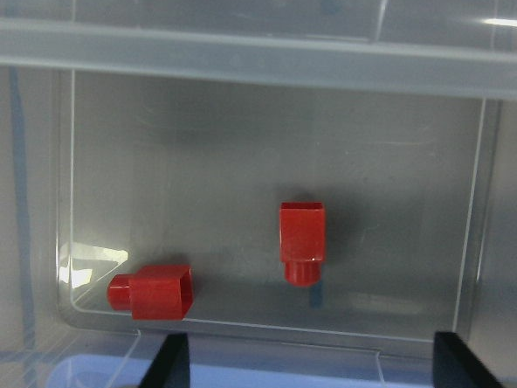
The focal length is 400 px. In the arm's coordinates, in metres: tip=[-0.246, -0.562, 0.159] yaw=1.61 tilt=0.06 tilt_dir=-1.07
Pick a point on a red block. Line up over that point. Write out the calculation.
Red block: pixel (301, 219)
Spot straight below the gripper: (309, 255)
Error right in the picture: about -0.005 m
Error up in the picture: about 0.025 m
Picture right, in the arm's axes = (cos(yaw), sin(yaw)) = (cos(1.61), sin(1.61)) = (-0.039, 0.999)
Picture up, in the arm's axes = (-sin(yaw), cos(yaw)) = (-0.999, -0.039)
Move = error right * picture right + error up * picture up = -0.005 * (-0.039, 0.999) + 0.025 * (-0.999, -0.039) = (-0.025, -0.006) m
Target = tip + move = (-0.246, -0.562) + (-0.025, -0.006) = (-0.271, -0.568) m
Length of the move = sqrt((-0.025)^2 + (-0.006)^2) = 0.026 m
Already lined up (within 0.02 m)? 0.026 >= 0.02, so no
